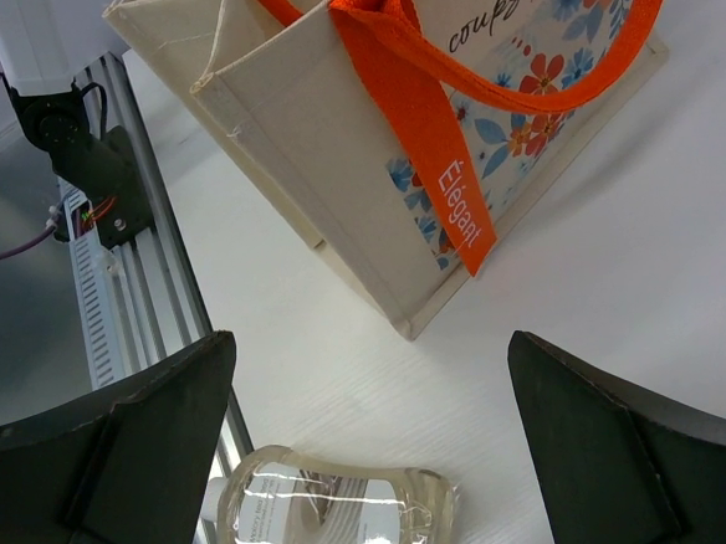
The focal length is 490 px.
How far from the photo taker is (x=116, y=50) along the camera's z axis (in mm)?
795

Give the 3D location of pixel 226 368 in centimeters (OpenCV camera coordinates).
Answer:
(-4.0, 2.9, 14.5)

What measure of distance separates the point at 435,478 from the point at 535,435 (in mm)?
207

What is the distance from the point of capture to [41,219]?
66.2cm

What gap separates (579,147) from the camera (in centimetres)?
41.1

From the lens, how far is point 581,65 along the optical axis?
0.34 m

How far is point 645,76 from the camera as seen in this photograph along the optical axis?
16.47 inches

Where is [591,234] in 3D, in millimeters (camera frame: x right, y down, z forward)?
(179, -30, 377)

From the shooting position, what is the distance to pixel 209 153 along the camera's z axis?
0.59 metres

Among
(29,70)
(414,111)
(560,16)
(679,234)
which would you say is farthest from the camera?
(29,70)

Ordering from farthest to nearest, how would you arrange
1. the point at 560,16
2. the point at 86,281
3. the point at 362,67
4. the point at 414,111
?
the point at 86,281 → the point at 560,16 → the point at 414,111 → the point at 362,67

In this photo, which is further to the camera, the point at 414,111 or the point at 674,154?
the point at 674,154

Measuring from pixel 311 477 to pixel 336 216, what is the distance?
18.0cm

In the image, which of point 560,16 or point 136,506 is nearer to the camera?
point 136,506

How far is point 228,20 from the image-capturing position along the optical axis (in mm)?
208

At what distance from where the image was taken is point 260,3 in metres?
0.30

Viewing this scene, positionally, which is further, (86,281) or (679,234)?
(86,281)

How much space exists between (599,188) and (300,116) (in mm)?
279

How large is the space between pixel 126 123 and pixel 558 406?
0.73 m

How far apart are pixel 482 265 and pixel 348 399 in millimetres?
154

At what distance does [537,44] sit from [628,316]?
196 millimetres

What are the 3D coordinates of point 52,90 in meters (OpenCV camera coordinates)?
(-0.315, -0.185, 0.501)

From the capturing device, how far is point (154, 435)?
0.323 feet
